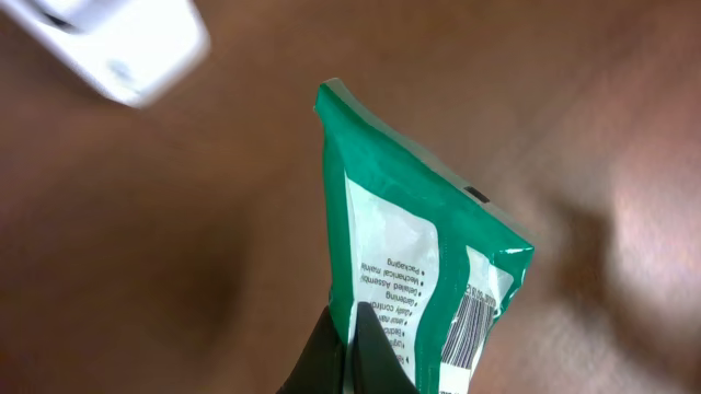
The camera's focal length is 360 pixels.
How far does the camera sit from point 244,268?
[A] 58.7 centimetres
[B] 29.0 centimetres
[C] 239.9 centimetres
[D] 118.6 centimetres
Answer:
[B]
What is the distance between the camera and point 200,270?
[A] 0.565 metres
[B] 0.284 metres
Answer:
[B]
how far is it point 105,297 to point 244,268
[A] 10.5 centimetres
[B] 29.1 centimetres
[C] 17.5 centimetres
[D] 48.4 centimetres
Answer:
[A]
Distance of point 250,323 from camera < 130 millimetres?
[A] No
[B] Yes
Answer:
[A]
